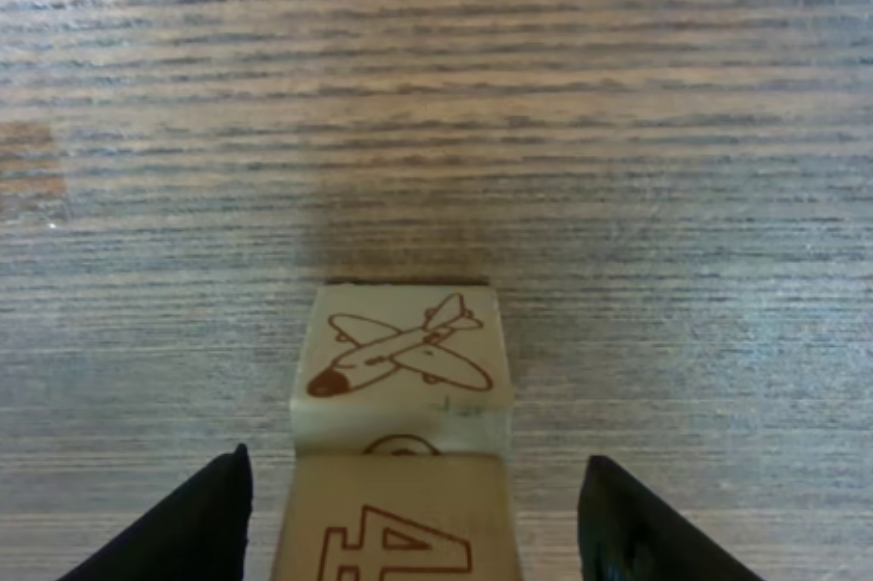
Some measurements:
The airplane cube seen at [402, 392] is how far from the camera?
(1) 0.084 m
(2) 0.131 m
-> (1) 0.084 m
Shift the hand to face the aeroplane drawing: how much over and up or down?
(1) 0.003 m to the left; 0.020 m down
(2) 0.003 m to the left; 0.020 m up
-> (2) 0.003 m to the left; 0.020 m up
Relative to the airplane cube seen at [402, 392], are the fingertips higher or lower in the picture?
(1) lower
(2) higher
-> (1) lower
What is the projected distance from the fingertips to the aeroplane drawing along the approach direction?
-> 0.006 m
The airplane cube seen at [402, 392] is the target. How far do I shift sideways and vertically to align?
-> 0.001 m to the left; 0.019 m up
